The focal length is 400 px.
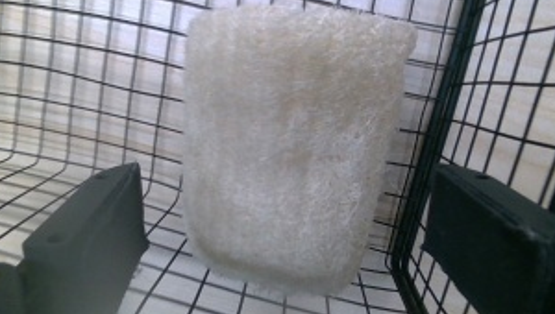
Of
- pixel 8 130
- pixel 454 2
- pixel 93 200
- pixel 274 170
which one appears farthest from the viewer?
pixel 8 130

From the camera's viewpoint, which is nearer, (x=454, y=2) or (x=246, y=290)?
(x=454, y=2)

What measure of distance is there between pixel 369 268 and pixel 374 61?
10.0cm

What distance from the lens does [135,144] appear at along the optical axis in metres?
0.171

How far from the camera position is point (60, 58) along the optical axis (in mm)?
168

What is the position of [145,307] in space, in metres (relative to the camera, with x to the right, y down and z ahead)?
(-0.062, 0.071, 0.184)

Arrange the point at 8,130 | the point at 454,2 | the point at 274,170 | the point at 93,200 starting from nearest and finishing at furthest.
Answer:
the point at 93,200 < the point at 274,170 < the point at 454,2 < the point at 8,130

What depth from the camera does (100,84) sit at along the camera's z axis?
168 mm

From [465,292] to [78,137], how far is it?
158mm

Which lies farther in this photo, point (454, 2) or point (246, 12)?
point (454, 2)

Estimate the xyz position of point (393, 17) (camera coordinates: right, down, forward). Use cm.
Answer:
(4.3, -5.2, 15.4)

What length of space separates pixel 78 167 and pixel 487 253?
0.529ft

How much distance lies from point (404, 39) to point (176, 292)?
5.62 inches

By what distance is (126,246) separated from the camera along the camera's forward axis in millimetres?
85

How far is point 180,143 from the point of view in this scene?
0.168 m

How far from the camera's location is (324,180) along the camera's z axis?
0.350 feet

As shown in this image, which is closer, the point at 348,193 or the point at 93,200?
the point at 93,200

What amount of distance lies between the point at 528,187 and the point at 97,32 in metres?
0.183

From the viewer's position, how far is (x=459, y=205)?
88mm

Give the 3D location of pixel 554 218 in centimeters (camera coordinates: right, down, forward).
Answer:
(4.8, 1.1, 7.3)

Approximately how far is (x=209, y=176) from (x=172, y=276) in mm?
89

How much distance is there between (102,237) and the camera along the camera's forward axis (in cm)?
7.3

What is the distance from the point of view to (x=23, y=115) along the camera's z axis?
0.571 feet
